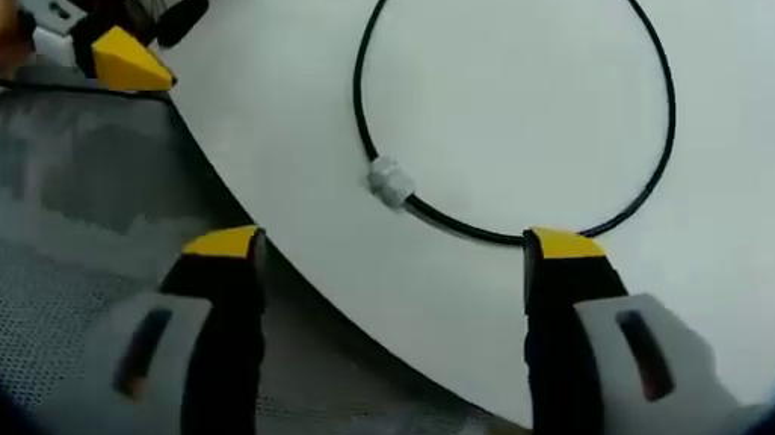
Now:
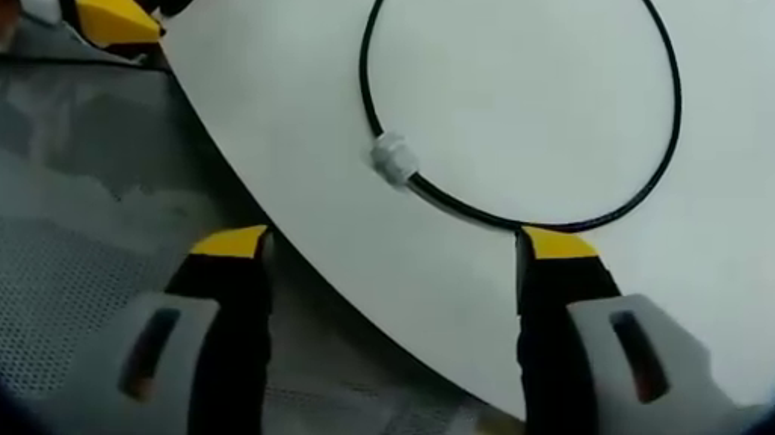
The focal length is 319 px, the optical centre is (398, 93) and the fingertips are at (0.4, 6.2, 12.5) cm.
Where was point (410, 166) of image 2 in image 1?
[405, 188]
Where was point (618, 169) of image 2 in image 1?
[614, 176]
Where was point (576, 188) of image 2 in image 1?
[572, 196]
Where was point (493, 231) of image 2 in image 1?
[490, 247]
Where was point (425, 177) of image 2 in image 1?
[421, 198]
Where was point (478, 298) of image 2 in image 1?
[478, 312]
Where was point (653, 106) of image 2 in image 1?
[646, 109]
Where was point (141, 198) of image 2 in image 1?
[145, 227]
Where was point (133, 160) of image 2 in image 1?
[136, 190]
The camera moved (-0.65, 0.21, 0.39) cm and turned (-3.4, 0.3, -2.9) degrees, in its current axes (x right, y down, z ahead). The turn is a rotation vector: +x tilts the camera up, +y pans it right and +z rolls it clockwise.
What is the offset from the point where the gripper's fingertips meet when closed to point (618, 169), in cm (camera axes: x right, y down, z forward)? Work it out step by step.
Match in image 1: (614, 176)
Lens distortion: too large to triangulate
Depth by eye ≈ 17.6 cm
Right of the camera ≈ 15.1 cm
Down from the camera ≈ 5.2 cm
Offset = (right, down, depth) - fingertips = (15.1, 5.2, 17.6) - (0.4, 6.2, 12.5) = (14.7, -1.0, 5.1) cm
Is that point where the fingertips would close? no
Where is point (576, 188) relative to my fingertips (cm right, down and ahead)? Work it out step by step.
Match in image 1: (572, 196)
Lens distortion: too large to triangulate
Depth by eye ≈ 17.7 cm
Right of the camera ≈ 11.5 cm
Down from the camera ≈ 6.1 cm
Offset = (right, down, depth) - fingertips = (11.5, 6.1, 17.7) - (0.4, 6.2, 12.5) = (11.1, -0.1, 5.2) cm
Is that point where the fingertips would close? no
